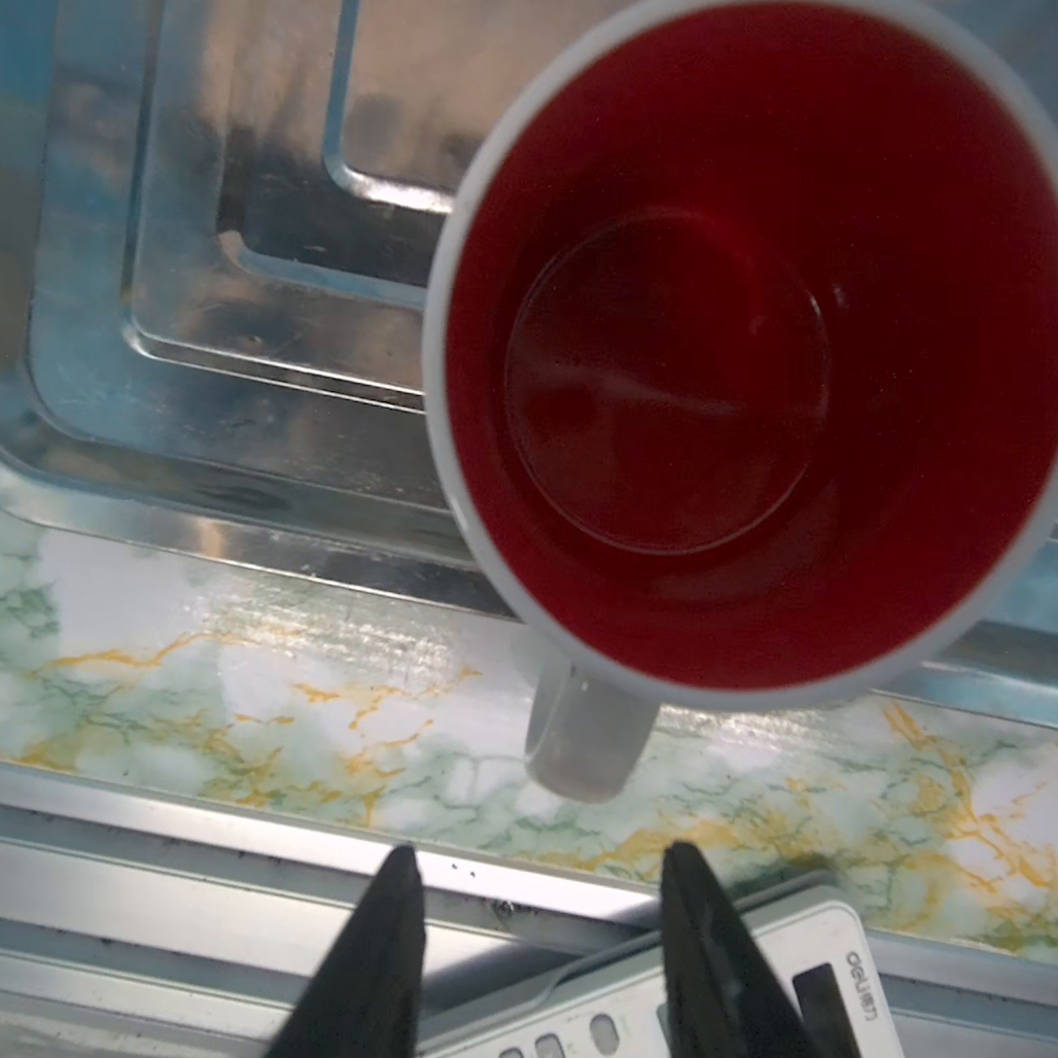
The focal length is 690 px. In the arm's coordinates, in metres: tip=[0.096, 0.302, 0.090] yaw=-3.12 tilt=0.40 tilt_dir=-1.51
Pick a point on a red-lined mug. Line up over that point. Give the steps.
Red-lined mug: at (769, 310)
Where the gripper would land: (529, 683)
Offset right in the image: about 0.055 m
Offset up in the image: about 0.086 m
Image right, in the arm's axes = (cos(yaw), sin(yaw)) = (cos(-3.12), sin(-3.12)) = (-1.000, -0.022)
Image up, in the arm's axes = (-sin(yaw), cos(yaw)) = (0.022, -1.000)
Move = offset right * image right + offset up * image up = 0.055 * (-1.000, -0.022) + 0.086 * (0.022, -1.000) = (-0.053, -0.087) m
Target = tip + move = (0.096, 0.302) + (-0.053, -0.087) = (0.043, 0.215) m
Length of the move = sqrt((-0.053)^2 + (-0.087)^2) = 0.102 m
Lined up already (within 0.02 m)? 0.102 >= 0.02, so no
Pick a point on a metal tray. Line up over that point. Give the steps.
Metal tray: at (227, 74)
Where the gripper would land: (529, 683)
Offset right in the image: about -0.076 m
Offset up in the image: about 0.140 m
Image right, in the arm's axes = (cos(yaw), sin(yaw)) = (cos(-3.12), sin(-3.12)) = (-1.000, -0.022)
Image up, in the arm's axes = (-sin(yaw), cos(yaw)) = (0.022, -1.000)
Move = offset right * image right + offset up * image up = -0.076 * (-1.000, -0.022) + 0.140 * (0.022, -1.000) = (0.079, -0.138) m
Target = tip + move = (0.096, 0.302) + (0.079, -0.138) = (0.175, 0.164) m
Length of the move = sqrt(0.079^2 + (-0.138)^2) = 0.159 m
Lined up already (within 0.02 m)? 0.159 >= 0.02, so no
